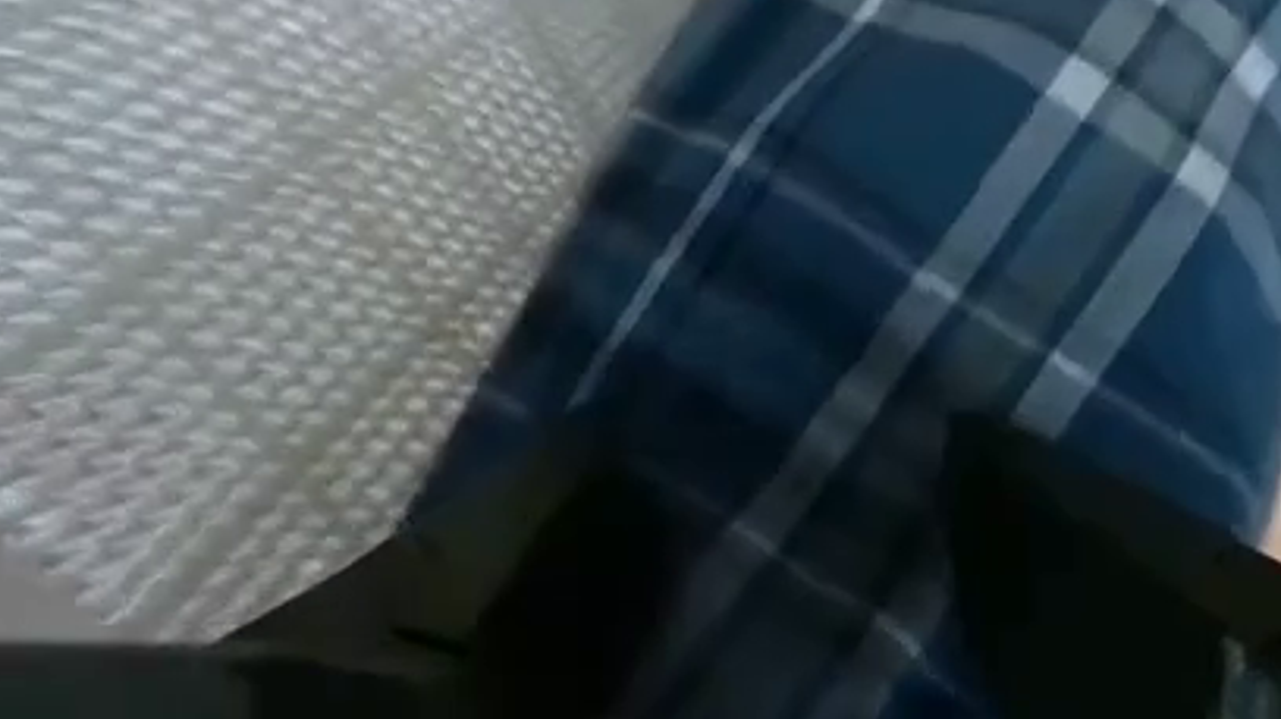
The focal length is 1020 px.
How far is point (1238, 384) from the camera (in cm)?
12.1
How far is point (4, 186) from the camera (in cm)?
10.5
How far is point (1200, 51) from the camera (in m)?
0.125
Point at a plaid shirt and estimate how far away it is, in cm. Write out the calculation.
Position in the image: (1009, 161)
Edges: (634, 108), (1280, 465)
Size in pixels = √((1280 - 634)² + (465 - 108)²) = 738 px
Physical size ≈ 9.1 cm
Distance = focal length · physical size / size in pixels = 1020 · 9.1 / 738 = 12.6 cm
